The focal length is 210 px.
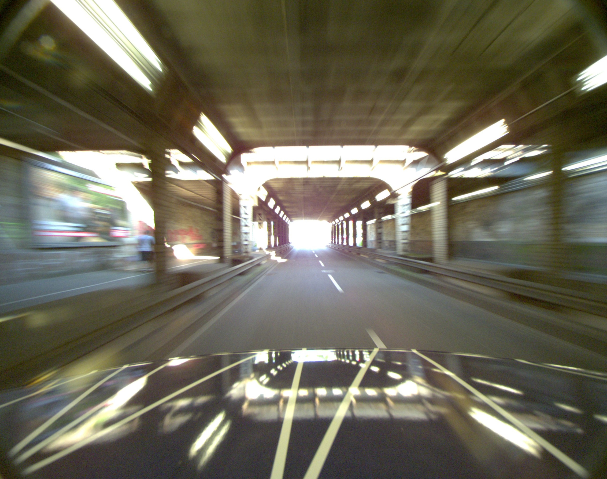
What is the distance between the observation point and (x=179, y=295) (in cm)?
492

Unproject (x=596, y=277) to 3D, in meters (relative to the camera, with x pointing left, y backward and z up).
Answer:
(-10.13, -7.40, -1.24)

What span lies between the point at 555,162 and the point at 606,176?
744 centimetres

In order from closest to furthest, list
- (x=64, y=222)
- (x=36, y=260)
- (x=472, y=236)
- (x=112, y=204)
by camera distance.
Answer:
(x=36, y=260)
(x=64, y=222)
(x=112, y=204)
(x=472, y=236)

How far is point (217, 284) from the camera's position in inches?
222

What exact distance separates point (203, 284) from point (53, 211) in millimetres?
7213

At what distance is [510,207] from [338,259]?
10.1 m

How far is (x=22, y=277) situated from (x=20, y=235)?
1349 millimetres

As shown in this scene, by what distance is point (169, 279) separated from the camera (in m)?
4.31

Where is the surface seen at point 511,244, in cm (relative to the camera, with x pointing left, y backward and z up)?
(-1090, -1122, -12)

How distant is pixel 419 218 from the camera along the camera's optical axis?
20.4 m

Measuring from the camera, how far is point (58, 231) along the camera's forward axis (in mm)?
7647

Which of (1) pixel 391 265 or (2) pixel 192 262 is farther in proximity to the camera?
(2) pixel 192 262

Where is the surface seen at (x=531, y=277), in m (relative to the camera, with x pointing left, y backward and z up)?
(-5.07, -4.76, -0.79)

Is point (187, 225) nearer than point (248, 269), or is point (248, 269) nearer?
point (248, 269)

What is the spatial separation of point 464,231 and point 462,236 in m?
0.44

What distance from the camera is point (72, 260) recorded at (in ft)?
26.7

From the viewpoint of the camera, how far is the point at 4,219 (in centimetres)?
641

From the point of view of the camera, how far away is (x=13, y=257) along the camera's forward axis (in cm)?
649

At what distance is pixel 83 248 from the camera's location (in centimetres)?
845

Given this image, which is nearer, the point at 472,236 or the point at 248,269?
the point at 248,269

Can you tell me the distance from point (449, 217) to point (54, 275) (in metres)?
13.9

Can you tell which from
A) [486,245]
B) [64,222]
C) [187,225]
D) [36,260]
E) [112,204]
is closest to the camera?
[36,260]
